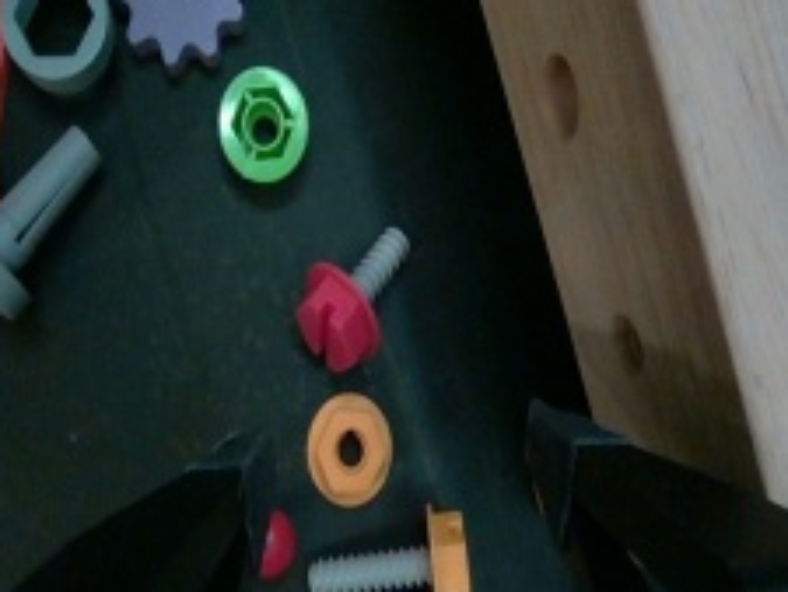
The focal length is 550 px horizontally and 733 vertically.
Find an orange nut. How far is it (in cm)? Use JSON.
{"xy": [348, 446], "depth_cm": 22.6}
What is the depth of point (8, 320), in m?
0.212
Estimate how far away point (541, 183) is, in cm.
17.1
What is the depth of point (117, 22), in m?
0.221
